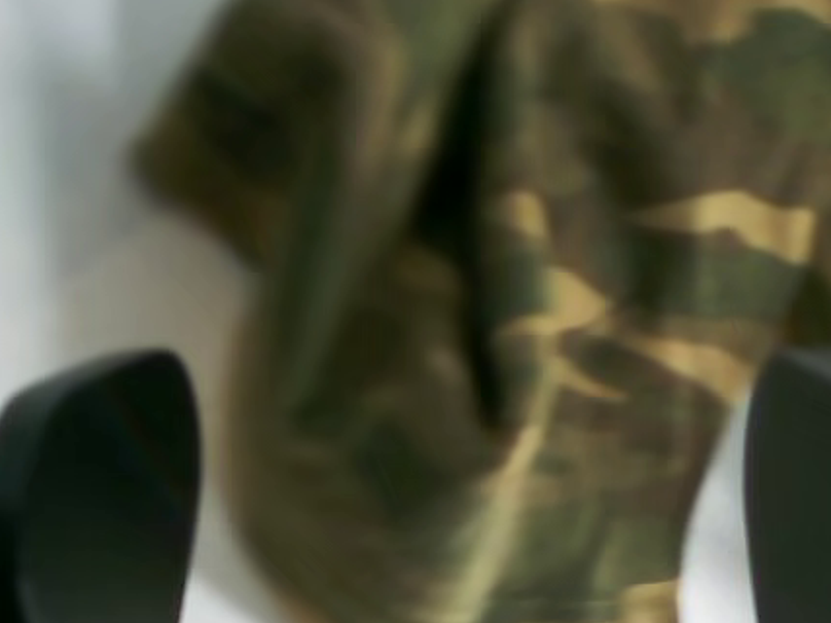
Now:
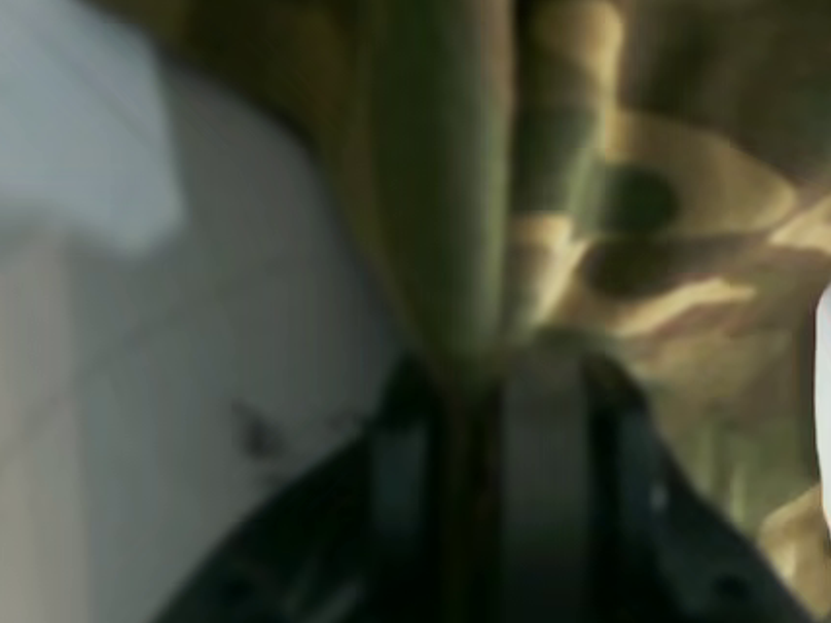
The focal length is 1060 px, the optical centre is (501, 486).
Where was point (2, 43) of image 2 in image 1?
[107, 264]
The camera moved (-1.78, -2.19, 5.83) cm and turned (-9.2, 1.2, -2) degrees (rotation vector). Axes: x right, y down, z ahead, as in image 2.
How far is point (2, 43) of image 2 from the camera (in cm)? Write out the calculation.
Match in image 1: (107, 264)
Lens distortion: small
With the camera's turn undone = (107, 264) rotated by (9.2, -1.2, 2) degrees = (73, 61)
Disparity in x = 73 - 2 = 71 px
Pixels from centre = 73 - 501 = -428 px
Depth = (focal length · move right - pixels from centre · move ahead) / disparity = (1060 · (-1.78) - (-428) · 5.83) / 71 = (-1886.8 - (-2495.24)) / 71 = 608.44 / 71 = 8.6 cm
